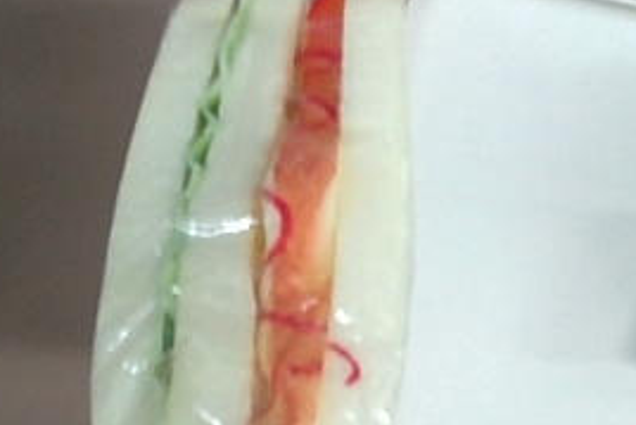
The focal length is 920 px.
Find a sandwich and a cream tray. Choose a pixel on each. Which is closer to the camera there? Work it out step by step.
Sandwich: pixel (255, 321), depth ≈ 13.4 cm
Cream tray: pixel (554, 205), depth ≈ 43.5 cm
Comparison: 13.4 < 43.5
Closer to the camera: sandwich
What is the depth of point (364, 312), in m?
0.138
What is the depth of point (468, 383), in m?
0.453
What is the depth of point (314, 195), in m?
0.143
